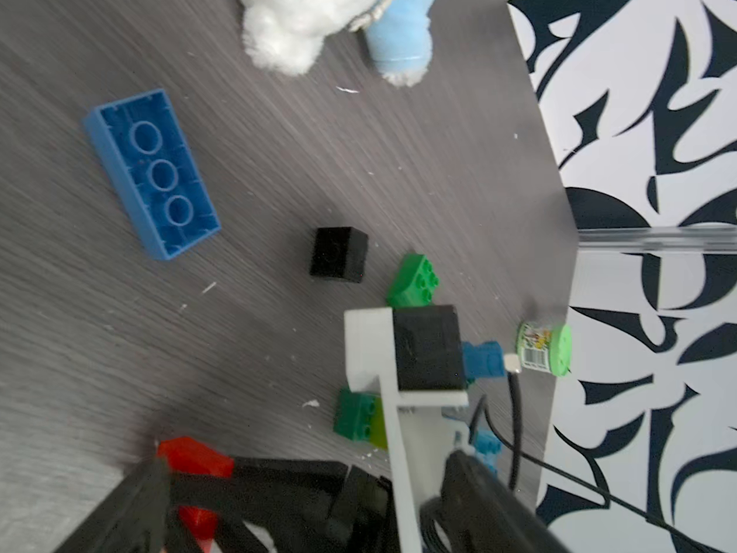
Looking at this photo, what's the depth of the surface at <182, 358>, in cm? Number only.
19.1
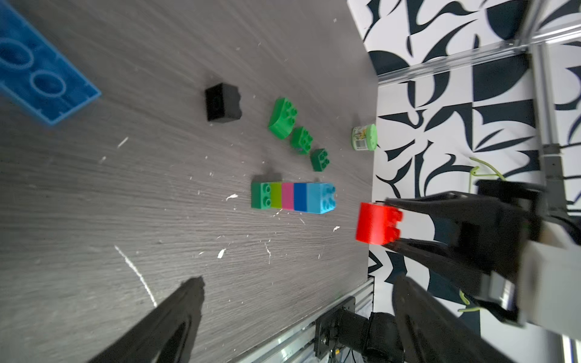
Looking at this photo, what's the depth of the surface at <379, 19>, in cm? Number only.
62.6
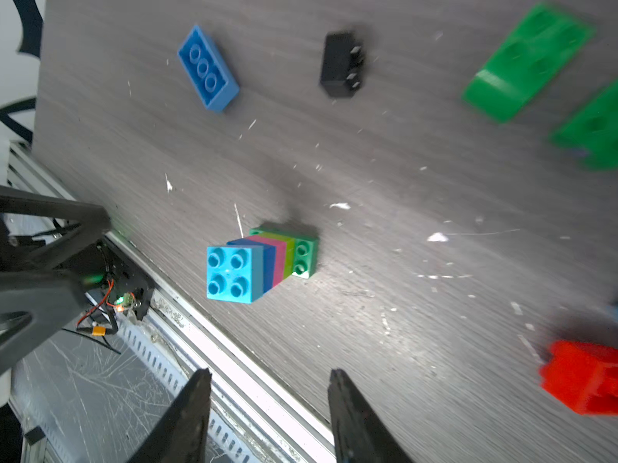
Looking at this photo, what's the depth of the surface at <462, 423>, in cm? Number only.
21.7
